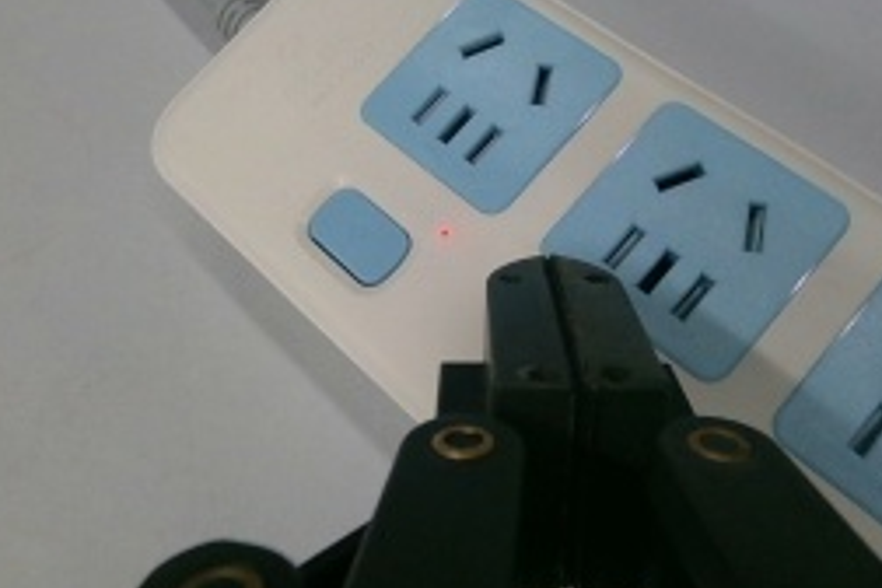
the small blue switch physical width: 1.2 centimeters
